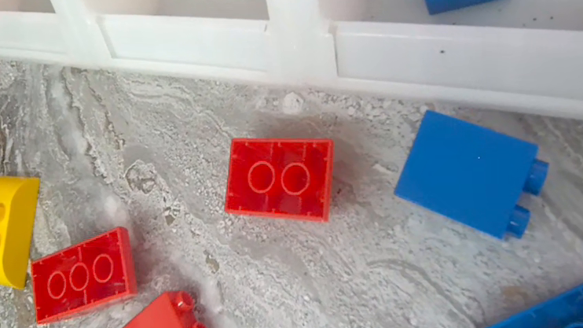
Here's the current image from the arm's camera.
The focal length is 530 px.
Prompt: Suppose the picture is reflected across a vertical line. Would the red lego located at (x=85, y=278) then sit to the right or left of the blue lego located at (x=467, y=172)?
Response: Right

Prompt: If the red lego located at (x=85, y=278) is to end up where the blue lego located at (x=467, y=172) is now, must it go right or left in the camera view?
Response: Right

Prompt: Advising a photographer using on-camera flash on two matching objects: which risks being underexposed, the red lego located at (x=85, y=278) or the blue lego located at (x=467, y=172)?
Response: The red lego

